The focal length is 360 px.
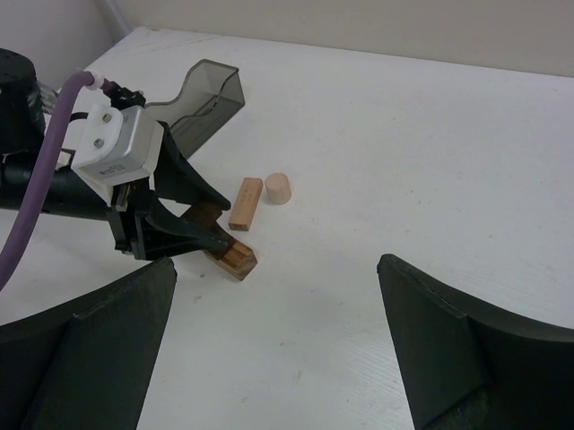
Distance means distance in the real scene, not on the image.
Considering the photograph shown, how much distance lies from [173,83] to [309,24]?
0.895 ft

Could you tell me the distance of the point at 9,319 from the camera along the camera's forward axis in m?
0.412

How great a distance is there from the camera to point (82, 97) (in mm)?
678

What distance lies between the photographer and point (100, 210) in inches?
11.24

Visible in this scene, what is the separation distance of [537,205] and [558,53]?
26.2cm

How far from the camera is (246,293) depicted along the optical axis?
1.268 ft

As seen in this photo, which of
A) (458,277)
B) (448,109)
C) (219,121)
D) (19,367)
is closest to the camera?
(19,367)

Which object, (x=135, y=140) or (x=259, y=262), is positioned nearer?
(x=135, y=140)

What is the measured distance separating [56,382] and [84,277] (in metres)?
0.412

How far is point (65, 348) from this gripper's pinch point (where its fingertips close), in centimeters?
8.5

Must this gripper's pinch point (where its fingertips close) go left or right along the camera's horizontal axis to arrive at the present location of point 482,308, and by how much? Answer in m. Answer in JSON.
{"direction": "right", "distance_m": 0.053}

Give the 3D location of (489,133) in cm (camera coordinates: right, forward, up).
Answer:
(26.9, 47.1, 11.2)

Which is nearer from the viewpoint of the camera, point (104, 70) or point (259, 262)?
point (259, 262)

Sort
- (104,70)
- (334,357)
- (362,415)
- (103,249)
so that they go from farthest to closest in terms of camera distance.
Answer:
(104,70)
(103,249)
(334,357)
(362,415)

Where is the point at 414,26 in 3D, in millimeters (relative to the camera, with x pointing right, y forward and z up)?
(199, 555, 303)

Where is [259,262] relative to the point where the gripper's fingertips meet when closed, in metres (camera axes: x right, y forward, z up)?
(-0.028, 0.257, -0.033)

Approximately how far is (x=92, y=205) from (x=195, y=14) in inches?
24.04

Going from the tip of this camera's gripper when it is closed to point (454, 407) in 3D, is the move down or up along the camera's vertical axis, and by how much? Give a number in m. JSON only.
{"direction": "down", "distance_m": 0.025}

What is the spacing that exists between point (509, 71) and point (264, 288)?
1.637 ft

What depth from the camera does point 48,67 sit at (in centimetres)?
77.6

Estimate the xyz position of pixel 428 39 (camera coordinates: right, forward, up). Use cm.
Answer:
(22.3, 56.2, 28.5)

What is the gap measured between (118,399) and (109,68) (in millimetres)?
795

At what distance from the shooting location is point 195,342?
0.362 meters

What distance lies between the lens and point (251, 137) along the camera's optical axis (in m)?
0.536

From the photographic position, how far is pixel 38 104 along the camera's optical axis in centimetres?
24.2

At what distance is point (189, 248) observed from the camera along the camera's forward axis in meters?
0.348

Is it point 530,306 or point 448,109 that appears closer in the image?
point 530,306
